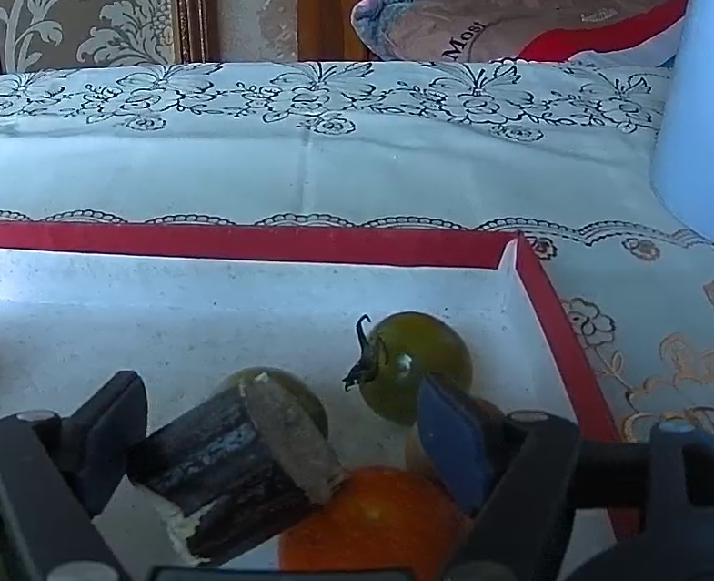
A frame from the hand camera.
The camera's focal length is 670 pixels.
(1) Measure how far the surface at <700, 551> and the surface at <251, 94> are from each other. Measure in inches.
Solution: 17.8 inches.
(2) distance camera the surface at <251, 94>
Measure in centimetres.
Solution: 46.6 centimetres.
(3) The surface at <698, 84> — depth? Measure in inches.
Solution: 12.0 inches.
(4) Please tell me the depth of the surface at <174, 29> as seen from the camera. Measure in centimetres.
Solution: 92.8 centimetres.
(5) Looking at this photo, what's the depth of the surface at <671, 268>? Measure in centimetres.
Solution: 28.8 centimetres.
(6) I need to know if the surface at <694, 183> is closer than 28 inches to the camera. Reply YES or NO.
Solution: YES.
